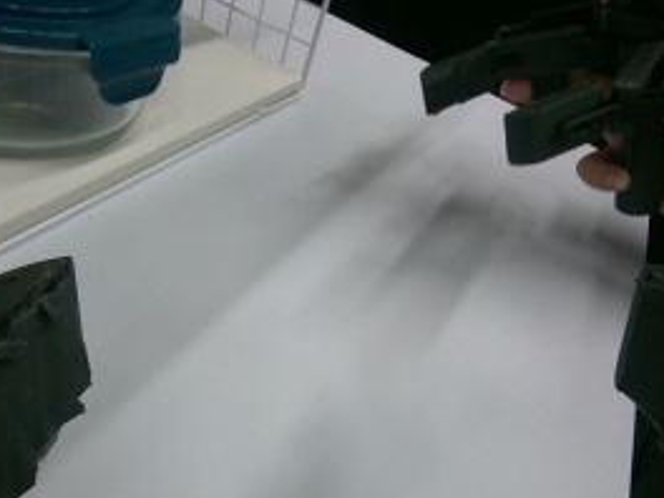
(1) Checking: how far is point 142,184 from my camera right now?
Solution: Looks like 0.277 meters.
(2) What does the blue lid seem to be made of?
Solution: Plastic
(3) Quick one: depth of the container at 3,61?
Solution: Looks like 0.202 meters.
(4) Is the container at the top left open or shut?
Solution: Shut, with its lid on
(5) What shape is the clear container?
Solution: It looks round.
